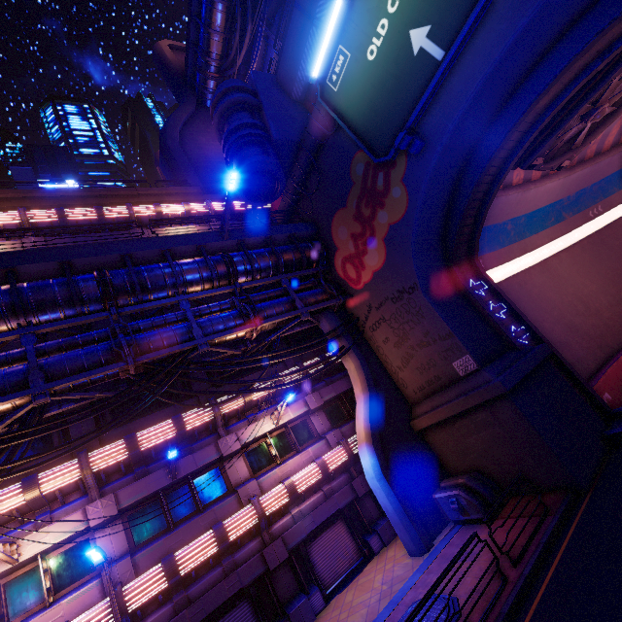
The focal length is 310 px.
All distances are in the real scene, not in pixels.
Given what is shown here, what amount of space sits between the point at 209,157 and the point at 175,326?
2498cm

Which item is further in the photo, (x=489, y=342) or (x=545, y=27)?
(x=489, y=342)

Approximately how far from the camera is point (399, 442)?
46.5 feet

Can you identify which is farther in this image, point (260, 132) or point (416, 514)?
point (260, 132)

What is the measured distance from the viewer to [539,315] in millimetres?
16938

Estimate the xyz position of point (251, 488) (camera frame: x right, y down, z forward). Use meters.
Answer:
(-2.62, 7.76, 13.61)

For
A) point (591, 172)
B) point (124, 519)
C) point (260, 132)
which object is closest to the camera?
point (124, 519)

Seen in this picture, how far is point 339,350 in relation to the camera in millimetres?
15805

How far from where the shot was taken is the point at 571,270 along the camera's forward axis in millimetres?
19781

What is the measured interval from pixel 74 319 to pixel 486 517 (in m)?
14.6

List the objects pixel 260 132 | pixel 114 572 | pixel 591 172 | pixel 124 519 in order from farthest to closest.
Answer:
pixel 591 172
pixel 260 132
pixel 124 519
pixel 114 572

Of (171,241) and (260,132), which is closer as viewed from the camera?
(171,241)

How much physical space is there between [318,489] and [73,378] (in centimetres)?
1154

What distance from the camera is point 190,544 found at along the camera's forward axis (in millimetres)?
11570

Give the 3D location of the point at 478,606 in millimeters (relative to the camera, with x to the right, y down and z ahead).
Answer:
(4264, 7527, 7910)

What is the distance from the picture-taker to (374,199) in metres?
14.3

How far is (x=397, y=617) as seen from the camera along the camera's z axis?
30.6 ft

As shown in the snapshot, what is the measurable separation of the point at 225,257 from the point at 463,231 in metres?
11.5

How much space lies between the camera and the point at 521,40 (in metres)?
9.31

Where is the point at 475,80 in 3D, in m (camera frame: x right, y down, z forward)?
(5.31, -7.43, 10.02)

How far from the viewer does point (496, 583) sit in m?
8.30

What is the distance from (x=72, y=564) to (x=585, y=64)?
2539cm

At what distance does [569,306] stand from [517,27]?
1507 cm
